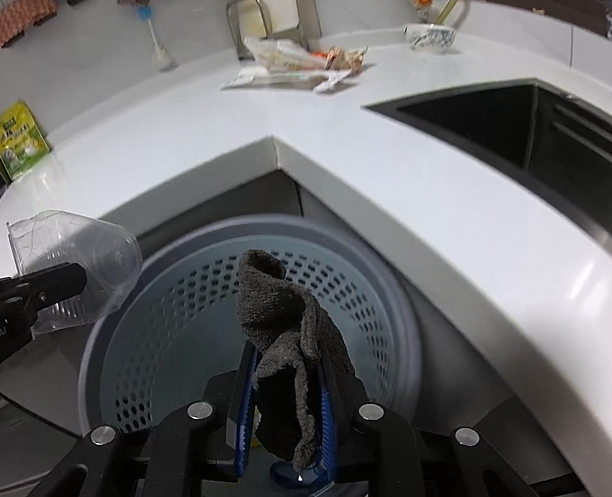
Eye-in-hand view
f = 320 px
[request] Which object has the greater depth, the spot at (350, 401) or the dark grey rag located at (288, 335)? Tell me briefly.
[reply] Probably the dark grey rag located at (288, 335).
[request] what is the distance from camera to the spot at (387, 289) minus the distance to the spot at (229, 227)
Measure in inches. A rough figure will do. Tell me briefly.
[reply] Approximately -3 inches.
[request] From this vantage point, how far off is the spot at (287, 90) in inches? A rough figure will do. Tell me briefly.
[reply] It's 15 inches away.
